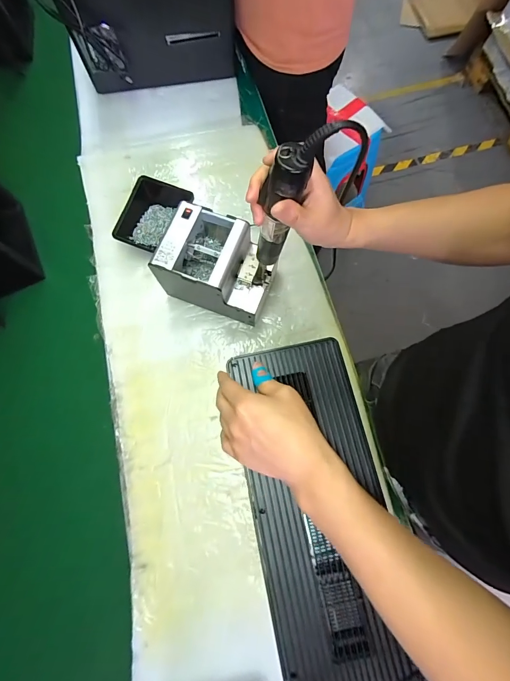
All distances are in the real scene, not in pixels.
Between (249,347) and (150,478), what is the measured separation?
0.272 meters

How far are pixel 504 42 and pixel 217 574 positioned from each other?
2302mm

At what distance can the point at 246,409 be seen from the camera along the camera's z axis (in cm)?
34.1

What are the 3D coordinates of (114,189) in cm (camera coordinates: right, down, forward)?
(-31.6, -33.8, 71.1)

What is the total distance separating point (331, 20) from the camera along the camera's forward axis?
0.633m

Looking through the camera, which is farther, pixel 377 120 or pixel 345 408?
pixel 377 120

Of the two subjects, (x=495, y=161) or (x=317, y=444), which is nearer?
(x=317, y=444)

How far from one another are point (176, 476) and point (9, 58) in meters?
1.103

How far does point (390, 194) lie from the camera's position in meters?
1.623

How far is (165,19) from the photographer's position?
0.652 meters

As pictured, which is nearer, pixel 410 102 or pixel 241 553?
pixel 241 553

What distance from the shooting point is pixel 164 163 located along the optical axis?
2.364ft

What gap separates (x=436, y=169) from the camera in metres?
1.642

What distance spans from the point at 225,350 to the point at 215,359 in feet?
0.084

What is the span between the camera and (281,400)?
13.53 inches

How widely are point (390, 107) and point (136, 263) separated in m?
1.821

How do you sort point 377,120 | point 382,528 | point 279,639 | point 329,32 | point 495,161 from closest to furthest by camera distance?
point 382,528
point 279,639
point 329,32
point 377,120
point 495,161

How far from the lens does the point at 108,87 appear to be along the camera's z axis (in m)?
0.751

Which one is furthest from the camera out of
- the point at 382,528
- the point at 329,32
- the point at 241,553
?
the point at 329,32

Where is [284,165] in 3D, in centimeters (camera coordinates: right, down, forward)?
(2.6, -16.0, 29.0)

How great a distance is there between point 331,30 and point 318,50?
4.1 cm

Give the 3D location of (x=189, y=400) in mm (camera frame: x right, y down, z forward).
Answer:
(-118, 102, 603)

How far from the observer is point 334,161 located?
1082 millimetres
